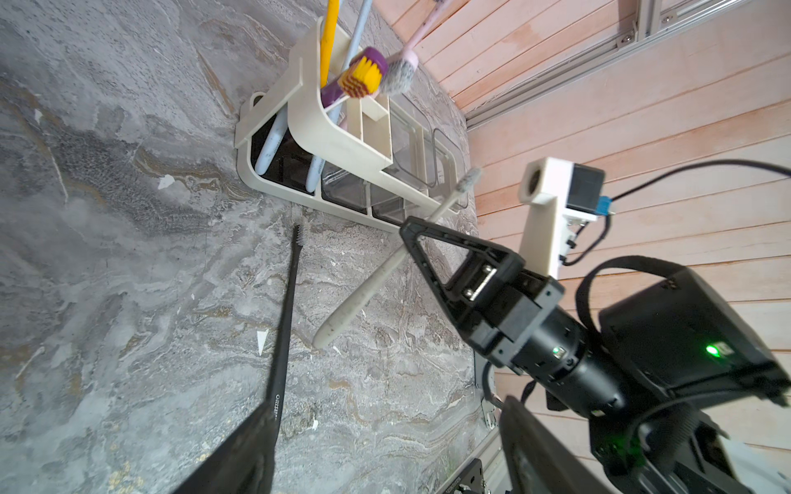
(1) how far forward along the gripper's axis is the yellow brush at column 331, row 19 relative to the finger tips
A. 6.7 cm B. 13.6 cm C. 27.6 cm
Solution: B. 13.6 cm
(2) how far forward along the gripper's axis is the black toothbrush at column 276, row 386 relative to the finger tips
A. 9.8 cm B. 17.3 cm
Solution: A. 9.8 cm
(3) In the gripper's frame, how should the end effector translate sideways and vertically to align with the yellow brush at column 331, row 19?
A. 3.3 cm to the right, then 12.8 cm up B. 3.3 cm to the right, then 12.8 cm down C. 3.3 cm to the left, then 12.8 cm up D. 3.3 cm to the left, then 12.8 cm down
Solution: C. 3.3 cm to the left, then 12.8 cm up
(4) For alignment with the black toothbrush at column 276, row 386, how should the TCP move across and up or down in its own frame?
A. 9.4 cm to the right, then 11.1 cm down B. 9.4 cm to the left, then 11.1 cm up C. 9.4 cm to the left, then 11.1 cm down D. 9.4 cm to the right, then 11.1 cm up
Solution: C. 9.4 cm to the left, then 11.1 cm down
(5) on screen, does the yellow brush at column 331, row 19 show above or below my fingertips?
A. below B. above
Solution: B. above
